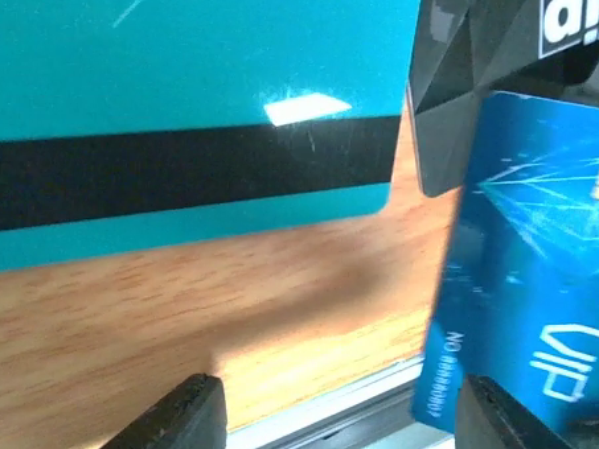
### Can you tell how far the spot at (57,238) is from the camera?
Its depth is about 7.4 cm.

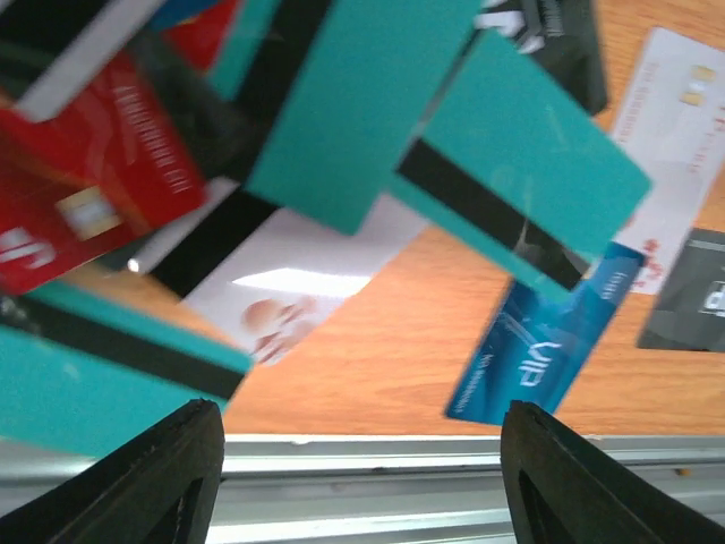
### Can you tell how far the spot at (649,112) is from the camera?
Its depth is about 14.4 cm.

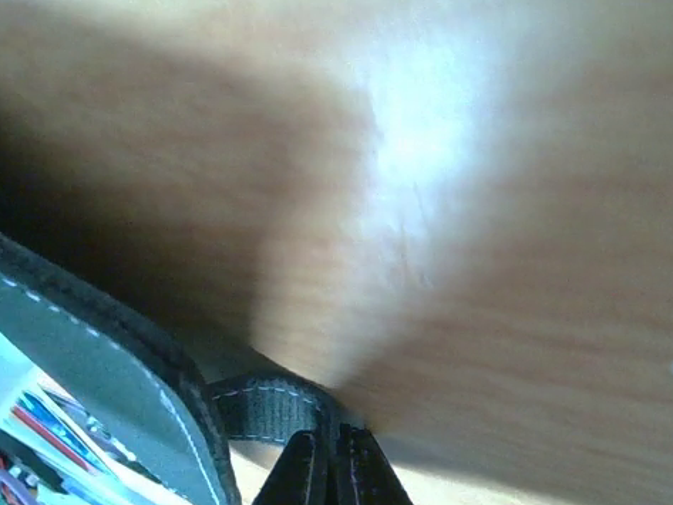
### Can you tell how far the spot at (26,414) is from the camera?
Its depth is about 30.1 cm.

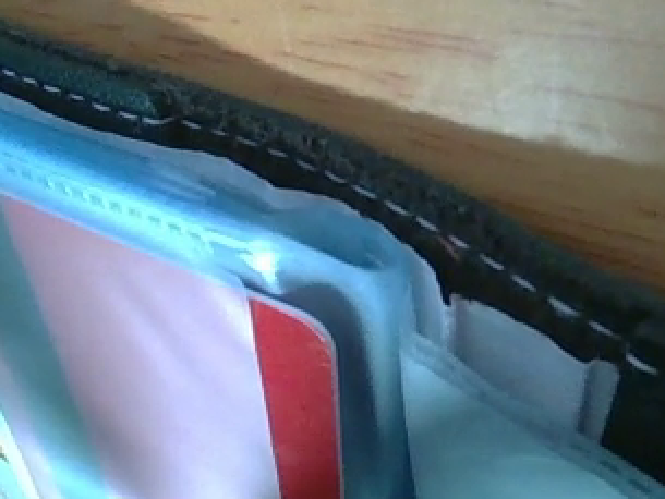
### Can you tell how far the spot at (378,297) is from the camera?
Its depth is about 6.2 cm.

